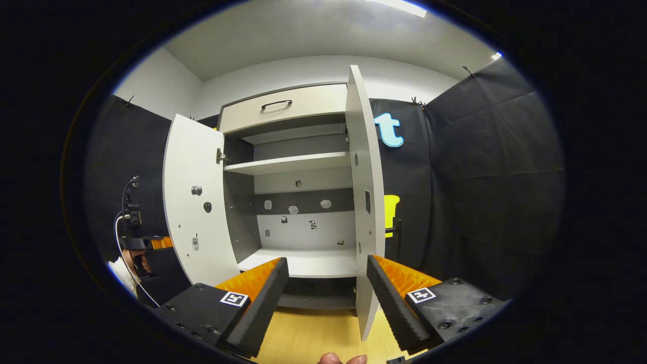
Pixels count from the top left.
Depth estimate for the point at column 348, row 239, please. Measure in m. about 0.746 m
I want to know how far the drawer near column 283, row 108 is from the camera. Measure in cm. about 47.3 cm
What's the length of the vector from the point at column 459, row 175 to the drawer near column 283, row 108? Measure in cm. about 92.0 cm
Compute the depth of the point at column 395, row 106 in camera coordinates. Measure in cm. about 93.8 cm
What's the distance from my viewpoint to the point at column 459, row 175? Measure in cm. about 65.4 cm
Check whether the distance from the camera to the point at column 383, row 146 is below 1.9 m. yep
